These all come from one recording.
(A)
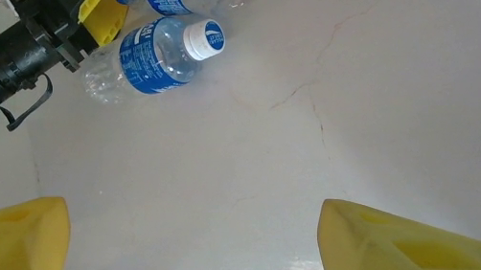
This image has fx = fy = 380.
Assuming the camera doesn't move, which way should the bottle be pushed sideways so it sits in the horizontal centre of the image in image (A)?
right

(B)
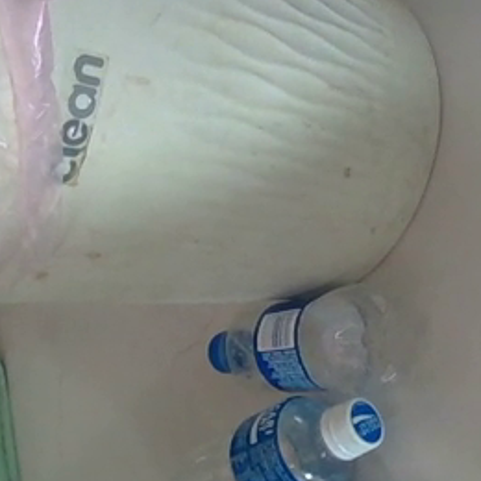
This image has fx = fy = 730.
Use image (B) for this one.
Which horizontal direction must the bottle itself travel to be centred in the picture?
left

